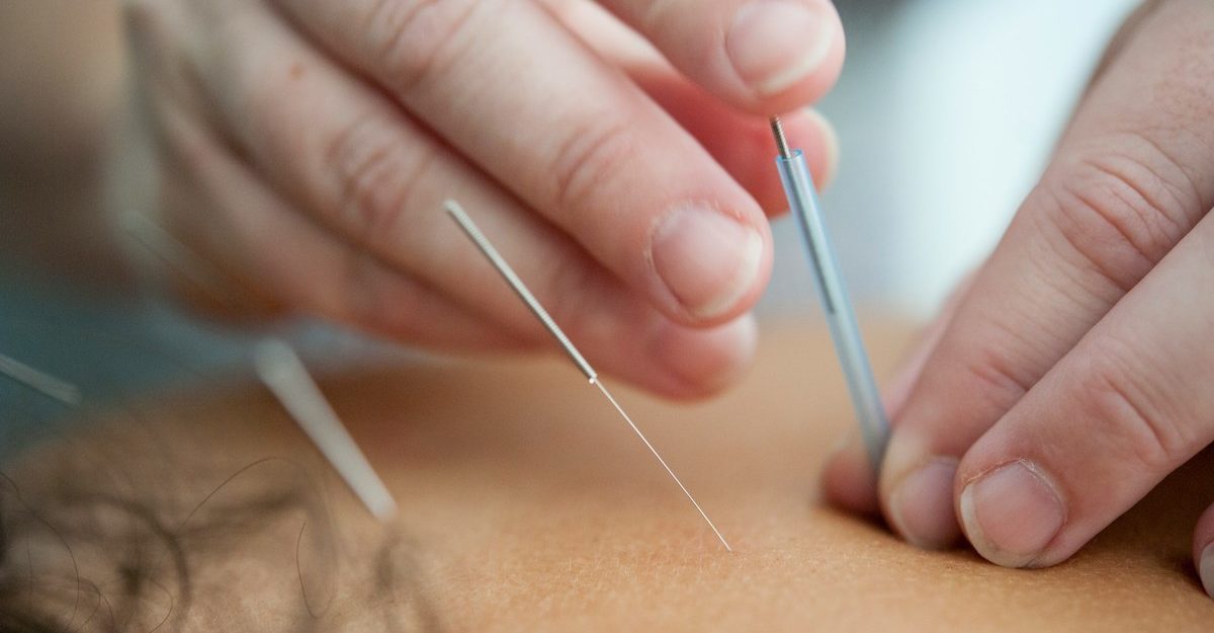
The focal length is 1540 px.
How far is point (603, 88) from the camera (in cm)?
19.4
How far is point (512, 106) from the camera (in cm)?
19.5
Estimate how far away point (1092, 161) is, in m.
0.177
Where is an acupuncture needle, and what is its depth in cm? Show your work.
Position in the image: (834, 297)
Endpoints: (776, 116), (878, 469)
Apparent size = sqrt((878 - 776)**2 + (469 - 116)**2) = 367 px
Actual size ~ 4.3 cm
Depth = focal length * actual size / apparent size = 1540 * 4.3 / 367 = 18.0 cm
